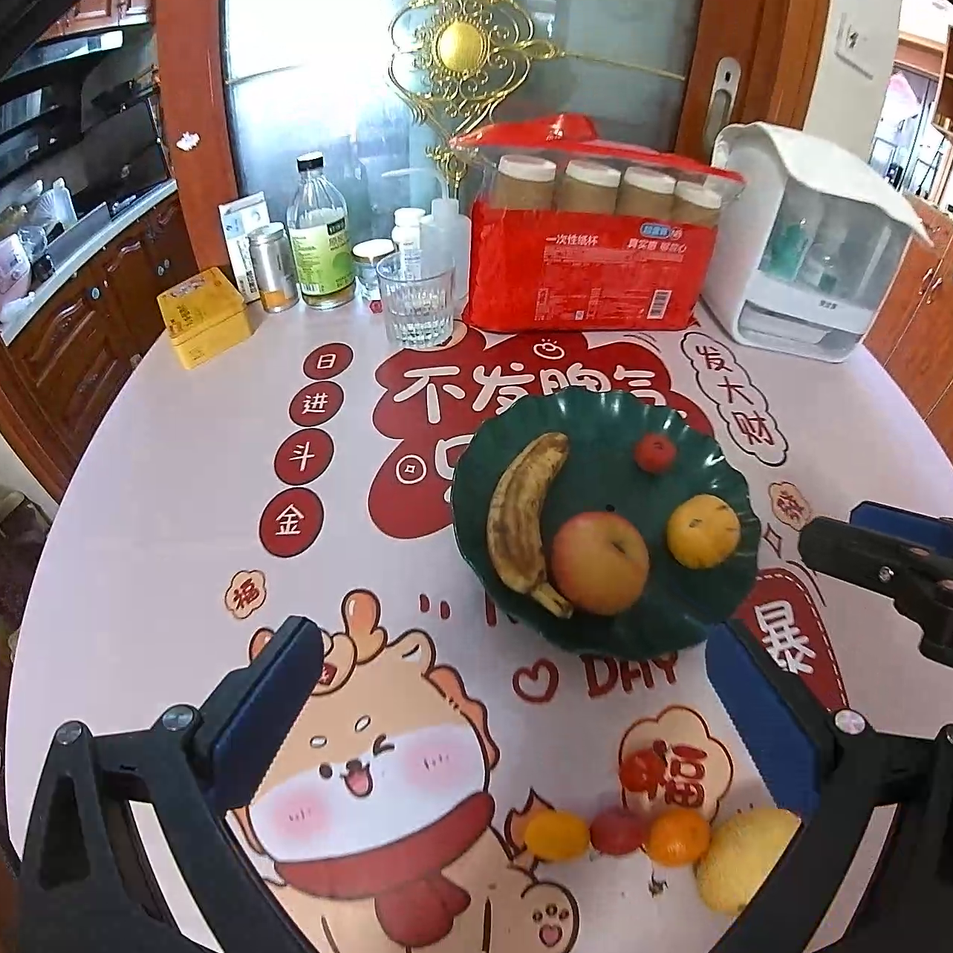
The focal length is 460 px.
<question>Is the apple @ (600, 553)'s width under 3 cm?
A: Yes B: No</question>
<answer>B: No</answer>
